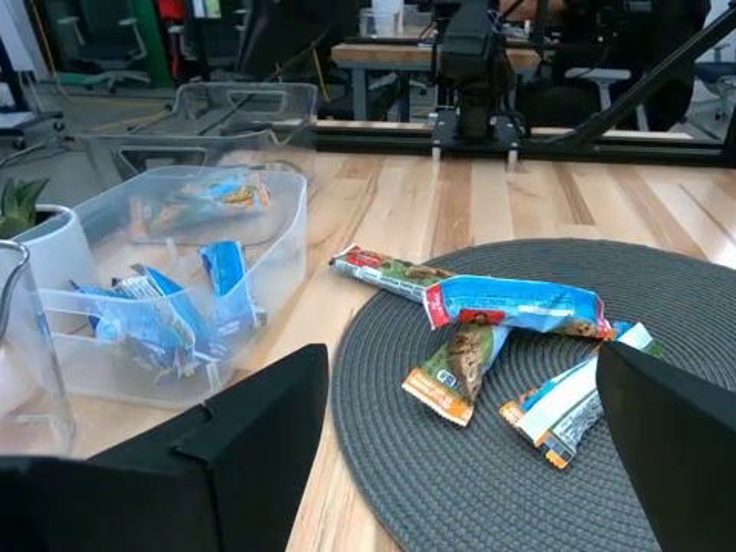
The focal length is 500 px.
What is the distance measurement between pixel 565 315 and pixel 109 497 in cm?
31.9

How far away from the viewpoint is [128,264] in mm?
464

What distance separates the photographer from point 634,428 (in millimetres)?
86

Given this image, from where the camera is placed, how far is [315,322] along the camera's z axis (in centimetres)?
37.5

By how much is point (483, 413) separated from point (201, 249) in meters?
0.31

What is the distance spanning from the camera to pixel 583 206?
0.54 m

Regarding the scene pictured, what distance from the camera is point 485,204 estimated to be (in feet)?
1.81

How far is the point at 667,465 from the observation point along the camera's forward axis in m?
0.08

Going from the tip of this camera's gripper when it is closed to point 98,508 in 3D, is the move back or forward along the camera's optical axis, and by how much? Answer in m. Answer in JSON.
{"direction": "back", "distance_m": 0.064}

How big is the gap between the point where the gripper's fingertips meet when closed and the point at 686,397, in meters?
0.04

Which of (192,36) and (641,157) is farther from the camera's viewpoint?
(192,36)

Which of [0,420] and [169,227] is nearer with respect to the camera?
[0,420]

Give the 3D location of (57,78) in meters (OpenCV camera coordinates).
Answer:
(-2.806, -1.793, 4.817)

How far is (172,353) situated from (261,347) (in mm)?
71

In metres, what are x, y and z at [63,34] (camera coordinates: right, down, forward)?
(-2.758, -2.205, 4.829)

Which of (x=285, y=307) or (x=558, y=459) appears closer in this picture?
(x=558, y=459)

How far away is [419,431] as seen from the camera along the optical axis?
0.28m

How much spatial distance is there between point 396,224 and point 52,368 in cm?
32.5

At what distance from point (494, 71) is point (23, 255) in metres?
0.56

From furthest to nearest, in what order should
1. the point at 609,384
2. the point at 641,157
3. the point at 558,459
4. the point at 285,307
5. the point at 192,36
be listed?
1. the point at 192,36
2. the point at 641,157
3. the point at 285,307
4. the point at 558,459
5. the point at 609,384

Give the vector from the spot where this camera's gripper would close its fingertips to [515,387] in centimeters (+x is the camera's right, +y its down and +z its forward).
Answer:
(7.1, 4.9, 19.4)

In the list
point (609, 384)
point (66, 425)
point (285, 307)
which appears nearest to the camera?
point (609, 384)

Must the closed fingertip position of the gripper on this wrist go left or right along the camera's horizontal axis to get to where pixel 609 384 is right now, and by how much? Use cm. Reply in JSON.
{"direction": "right", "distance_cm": 2.7}

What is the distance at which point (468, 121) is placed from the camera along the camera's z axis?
0.68 metres

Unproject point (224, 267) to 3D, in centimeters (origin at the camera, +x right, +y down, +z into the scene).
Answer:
(-11.0, -0.6, 39.9)

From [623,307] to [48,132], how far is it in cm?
438.7

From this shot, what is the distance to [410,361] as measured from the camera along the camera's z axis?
0.33 m
